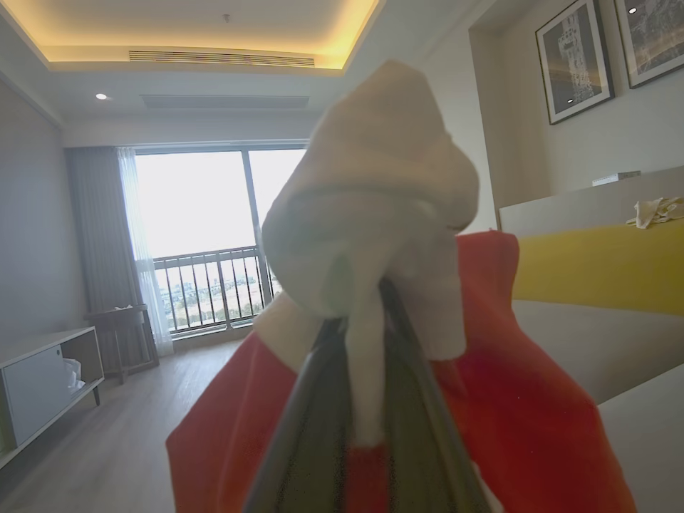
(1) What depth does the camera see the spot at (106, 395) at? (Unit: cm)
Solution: 241 centimeters
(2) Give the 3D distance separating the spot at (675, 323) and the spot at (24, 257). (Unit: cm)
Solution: 323 centimeters
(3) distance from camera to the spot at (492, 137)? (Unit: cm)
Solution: 226 centimeters
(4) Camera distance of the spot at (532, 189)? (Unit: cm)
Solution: 228 centimeters
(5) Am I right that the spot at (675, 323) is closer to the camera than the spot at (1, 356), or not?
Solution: yes
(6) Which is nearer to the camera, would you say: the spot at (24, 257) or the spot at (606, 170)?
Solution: the spot at (606, 170)
